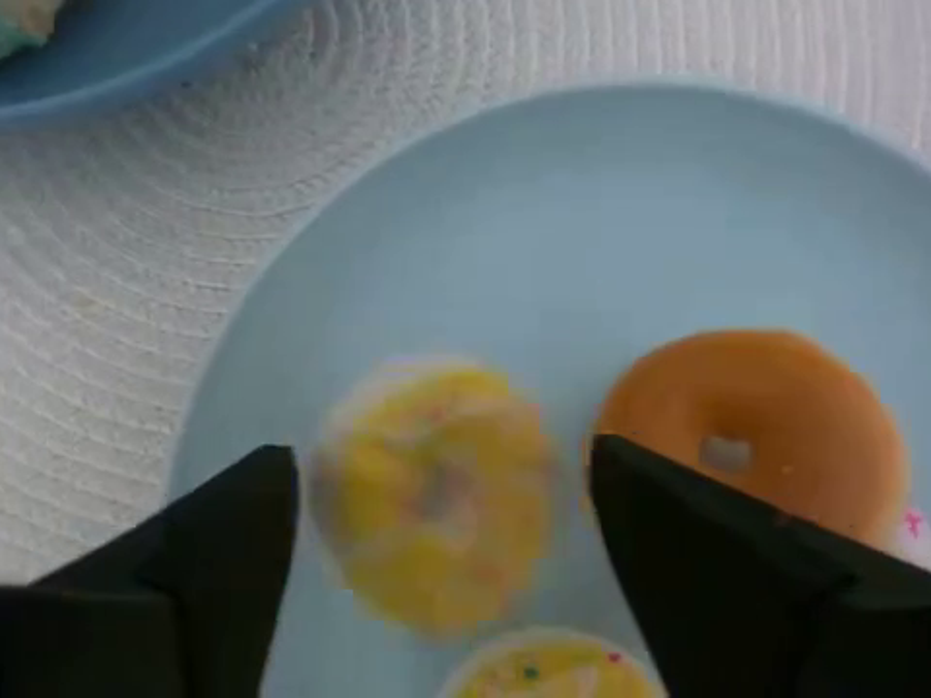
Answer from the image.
### If the tiny orange donut at pixel [753, 437] were shoved straight away from the tiny yellow donut at pixel [431, 493], which way would it slide in the camera's view, right or left?
right

### From the camera's view, does putting your hand on the right side of the tiny orange donut at pixel [753, 437] and pushing move the tiny orange donut at pixel [753, 437] toward the tiny yellow donut at pixel [431, 493]?
yes

